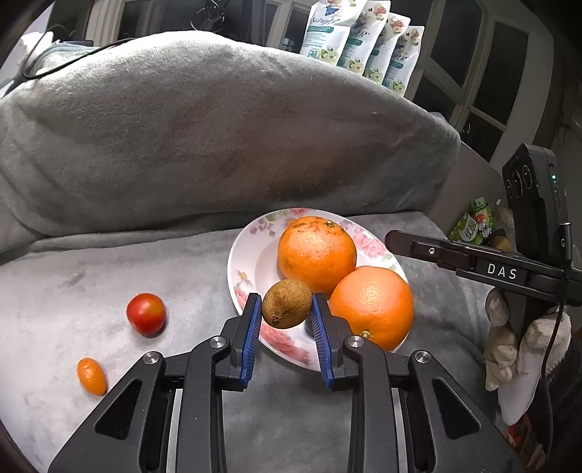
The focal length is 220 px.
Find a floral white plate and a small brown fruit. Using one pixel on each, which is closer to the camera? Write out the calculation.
Floral white plate: at (250, 255), depth ≈ 19.9 cm
Small brown fruit: at (286, 304), depth ≈ 11.1 cm
Comparison: 11.1 < 19.9
Closer to the camera: small brown fruit
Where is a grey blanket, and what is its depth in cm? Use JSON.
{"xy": [109, 273], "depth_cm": 16.4}
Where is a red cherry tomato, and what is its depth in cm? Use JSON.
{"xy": [146, 313], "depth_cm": 13.3}
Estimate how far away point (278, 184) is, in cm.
23.0
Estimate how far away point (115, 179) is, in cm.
14.7
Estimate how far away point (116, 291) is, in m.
0.155
